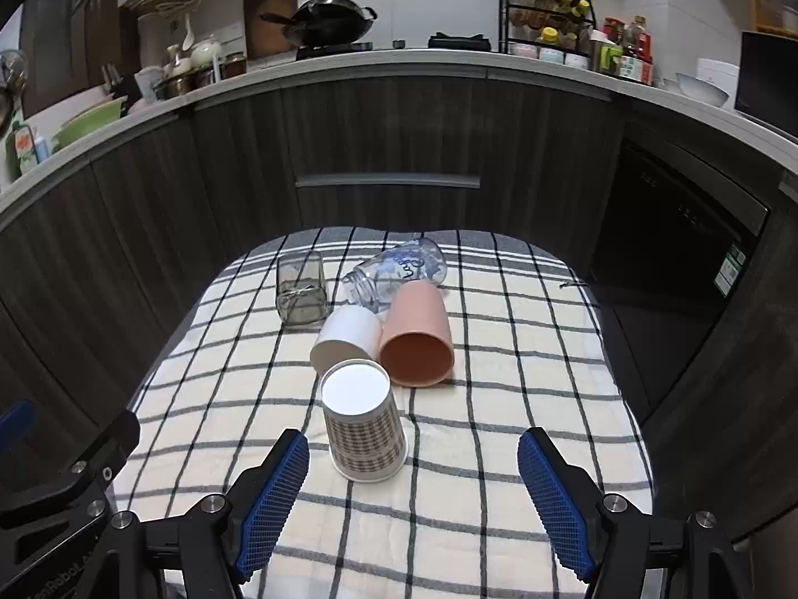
Treating the picture as a map oriented with south at the top, which is further south: the dishwasher or the paper cup seen at 368,447? The dishwasher
If a ripple spread out evenly in all directions from the camera, which object would it pass second, the paper cup seen at 368,447 or the dishwasher? The dishwasher
Pulling the dishwasher to centre it in the picture: is the trailing edge its left or right side? Right
Discarding the one that sits lower in the picture, which of the dishwasher or the white cup seen at 352,330 is kept? The dishwasher
Where should a highlight box go to cover the dishwasher, right or left? Right
In the OpenGL convention, where the camera looks down the negative z axis, which object has the more negative z value, the paper cup seen at 368,447 or the dishwasher? The dishwasher
